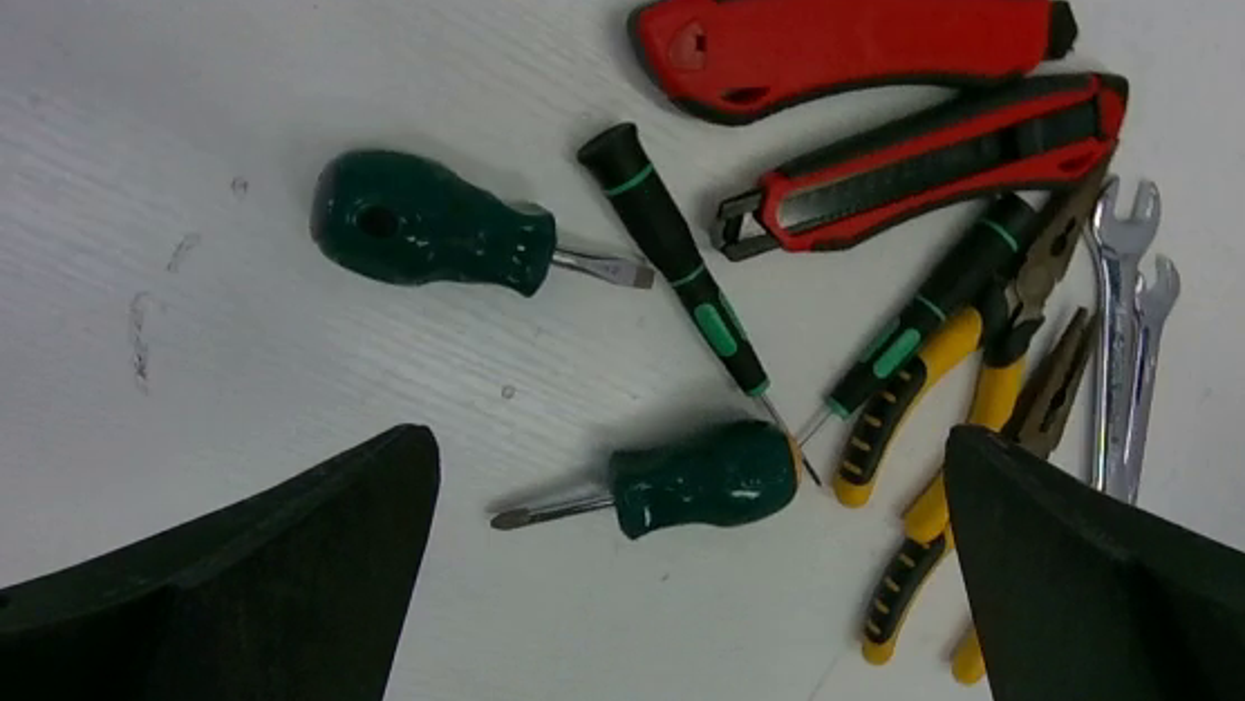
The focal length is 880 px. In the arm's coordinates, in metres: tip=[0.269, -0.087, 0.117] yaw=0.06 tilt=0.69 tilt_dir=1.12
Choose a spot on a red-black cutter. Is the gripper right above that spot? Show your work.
Red-black cutter: pixel (1042, 131)
Where the gripper would land: (548, 289)
Gap right in the picture: about 0.166 m
Gap up in the picture: about 0.042 m
Picture right, in the arm's axes = (cos(yaw), sin(yaw)) = (cos(0.06), sin(0.06)) = (0.998, 0.060)
Picture up, in the arm's axes = (-sin(yaw), cos(yaw)) = (-0.060, 0.998)
Move = gap right * picture right + gap up * picture up = 0.166 * (0.998, 0.060) + 0.042 * (-0.060, 0.998) = (0.163, 0.052) m
Goal = tip + move = (0.269, -0.087) + (0.163, 0.052) = (0.432, -0.035) m
Length of the move = sqrt(0.163^2 + 0.052^2) = 0.171 m
Lined up (within 0.02 m)? 0.171 >= 0.02, so no
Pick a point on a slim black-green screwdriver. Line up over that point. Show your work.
Slim black-green screwdriver: pixel (614, 155)
Where the gripper would land: (548, 289)
Gap right in the picture: about 0.018 m
Gap up in the picture: about 0.039 m
Picture right, in the arm's axes = (cos(yaw), sin(yaw)) = (cos(0.06), sin(0.06)) = (0.998, 0.060)
Picture up, in the arm's axes = (-sin(yaw), cos(yaw)) = (-0.060, 0.998)
Move = gap right * picture right + gap up * picture up = 0.018 * (0.998, 0.060) + 0.039 * (-0.060, 0.998) = (0.016, 0.040) m
Goal = tip + move = (0.269, -0.087) + (0.016, 0.040) = (0.285, -0.047) m
Length of the move = sqrt(0.016^2 + 0.040^2) = 0.043 m
Lined up to begin with (within 0.02 m)? 0.043 >= 0.02, so no
